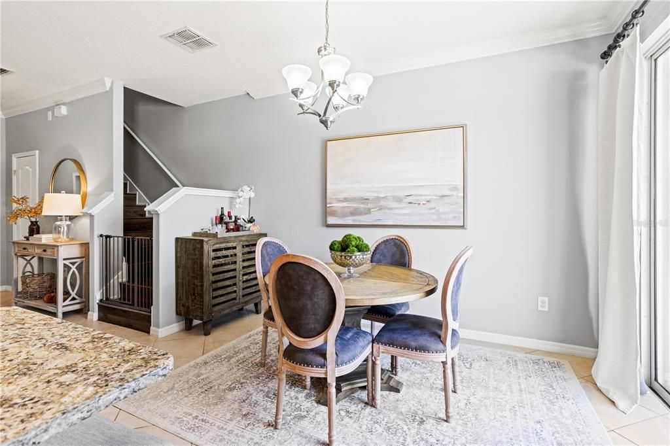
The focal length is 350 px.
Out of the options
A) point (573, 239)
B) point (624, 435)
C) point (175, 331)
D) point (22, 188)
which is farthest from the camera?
point (22, 188)

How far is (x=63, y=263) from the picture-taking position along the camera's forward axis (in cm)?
379

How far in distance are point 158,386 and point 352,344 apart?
1411mm

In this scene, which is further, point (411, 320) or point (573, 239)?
point (573, 239)

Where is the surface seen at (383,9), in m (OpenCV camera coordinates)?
(0.35, -1.55, 2.54)

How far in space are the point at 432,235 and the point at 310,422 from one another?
1.98 m

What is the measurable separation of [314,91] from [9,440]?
7.63 ft

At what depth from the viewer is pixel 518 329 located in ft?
9.94

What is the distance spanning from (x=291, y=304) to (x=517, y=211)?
7.29 feet

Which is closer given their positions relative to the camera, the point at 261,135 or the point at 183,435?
the point at 183,435

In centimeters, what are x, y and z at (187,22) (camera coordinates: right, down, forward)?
(-115, -156, 274)

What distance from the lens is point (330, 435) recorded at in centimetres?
171

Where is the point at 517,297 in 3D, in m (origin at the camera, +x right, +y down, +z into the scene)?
(1.57, 0.64, 3.02)

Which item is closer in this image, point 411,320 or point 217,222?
point 411,320

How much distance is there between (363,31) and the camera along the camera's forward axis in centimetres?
286

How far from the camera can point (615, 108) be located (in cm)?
236

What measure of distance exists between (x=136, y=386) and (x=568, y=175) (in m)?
3.21

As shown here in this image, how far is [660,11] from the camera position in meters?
2.08

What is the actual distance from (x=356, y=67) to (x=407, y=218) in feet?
5.24

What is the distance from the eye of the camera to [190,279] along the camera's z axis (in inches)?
134

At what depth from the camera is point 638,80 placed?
2121mm

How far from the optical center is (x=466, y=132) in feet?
10.3

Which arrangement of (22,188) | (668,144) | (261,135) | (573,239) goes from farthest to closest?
(22,188)
(261,135)
(573,239)
(668,144)
